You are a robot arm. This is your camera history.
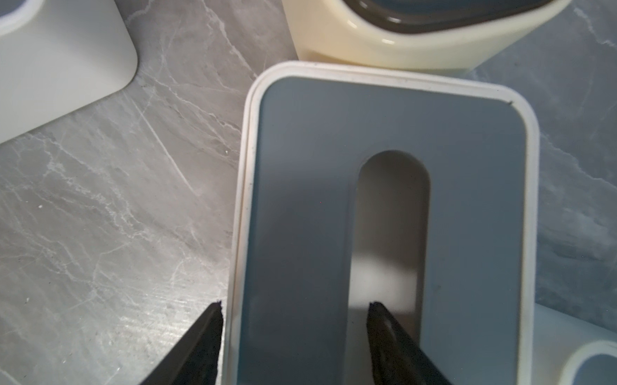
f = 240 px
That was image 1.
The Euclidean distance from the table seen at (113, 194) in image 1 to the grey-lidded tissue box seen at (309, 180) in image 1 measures 12.9cm.
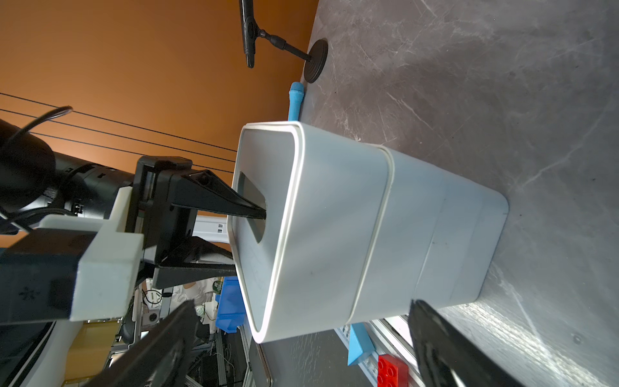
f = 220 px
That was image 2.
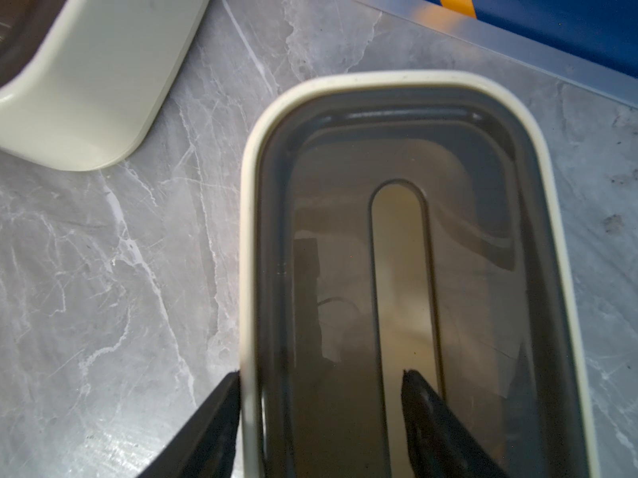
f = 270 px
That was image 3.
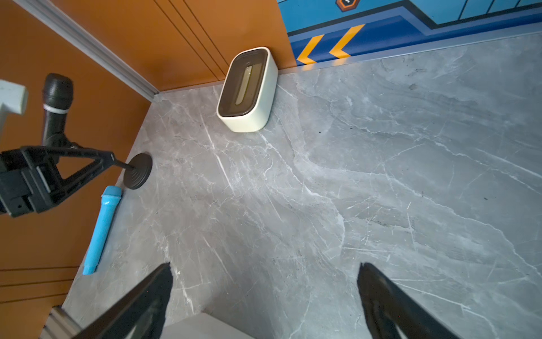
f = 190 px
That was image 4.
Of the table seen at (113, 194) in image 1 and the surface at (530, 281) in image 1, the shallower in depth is the surface at (530, 281) in image 1.
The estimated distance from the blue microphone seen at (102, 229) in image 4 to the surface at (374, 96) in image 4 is 78.9cm.
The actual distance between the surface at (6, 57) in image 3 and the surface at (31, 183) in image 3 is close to 9.7cm.
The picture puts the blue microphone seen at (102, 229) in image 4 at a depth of 56.1cm.
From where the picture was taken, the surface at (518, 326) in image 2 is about 20.3cm away.
